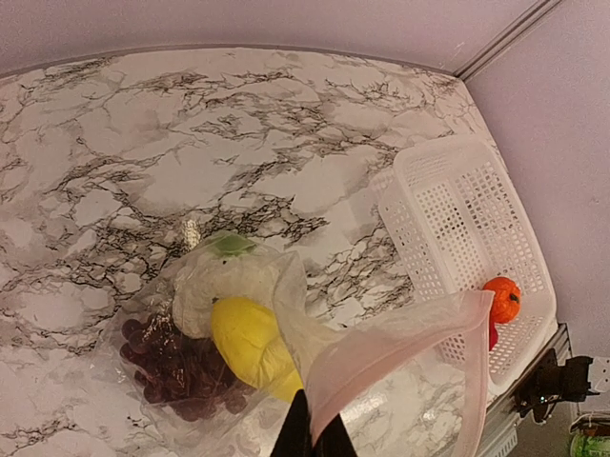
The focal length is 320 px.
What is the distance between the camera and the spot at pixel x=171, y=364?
27.6 cm
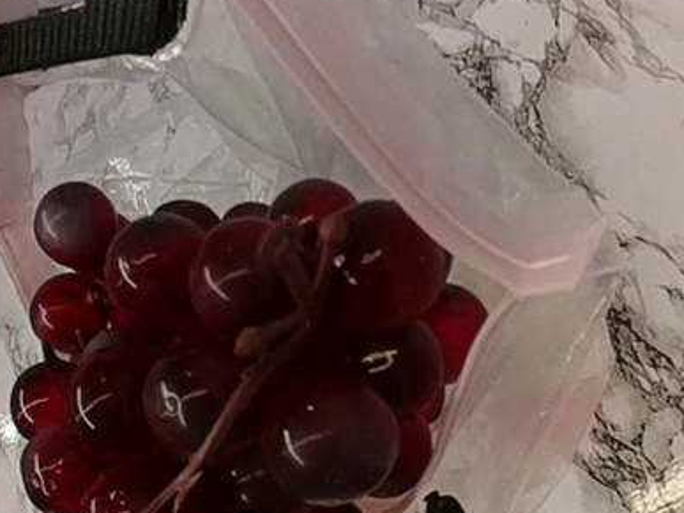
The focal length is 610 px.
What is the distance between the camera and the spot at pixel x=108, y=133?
45.0 cm
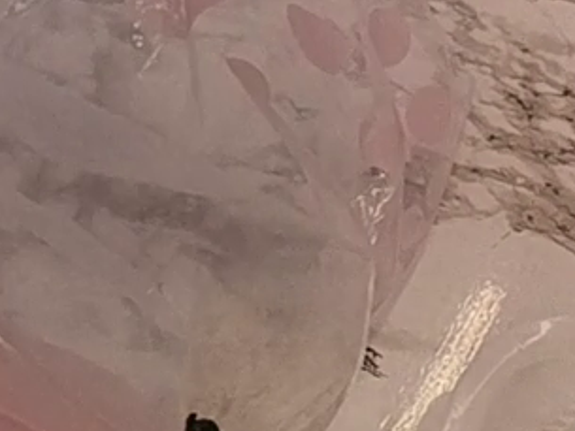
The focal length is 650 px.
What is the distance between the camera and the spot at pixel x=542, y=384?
21.7 cm
